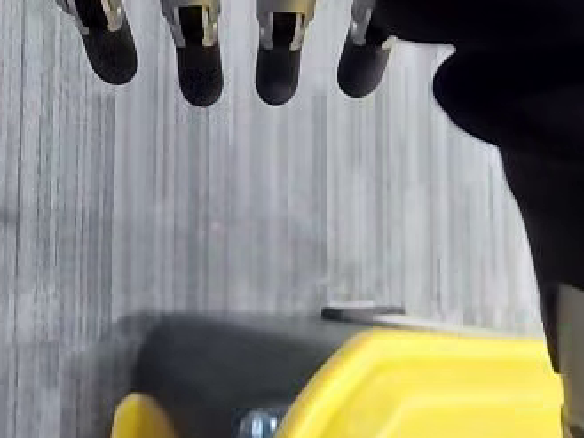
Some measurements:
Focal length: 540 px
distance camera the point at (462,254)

87.4 centimetres.

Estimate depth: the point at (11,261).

55.8 centimetres.

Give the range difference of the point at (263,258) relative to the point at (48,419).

11.5 centimetres.

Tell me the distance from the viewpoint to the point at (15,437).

56.5 centimetres.

